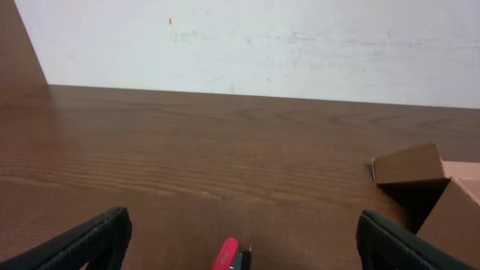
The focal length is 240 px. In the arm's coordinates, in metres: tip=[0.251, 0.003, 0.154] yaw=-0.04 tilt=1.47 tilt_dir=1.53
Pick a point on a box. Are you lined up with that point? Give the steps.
Box: pixel (410, 169)
Spot straight below the gripper: below the image
Offset right in the image ~ 0.204 m
Offset up in the image ~ 0.161 m
Image right, in the arm's axes = (cos(yaw), sin(yaw)) = (cos(-0.04), sin(-0.04)) = (0.999, -0.040)
Image up, in the arm's axes = (-sin(yaw), cos(yaw)) = (0.040, 0.999)
Move = offset right * image right + offset up * image up = 0.204 * (0.999, -0.040) + 0.161 * (0.040, 0.999) = (0.210, 0.153) m
New position = tip + move = (0.251, 0.003) + (0.210, 0.153) = (0.461, 0.156) m
Distance to move = sqrt(0.210**2 + 0.153**2) = 0.260 m
Lined up (within 0.02 m)? 0.260 >= 0.02, so no
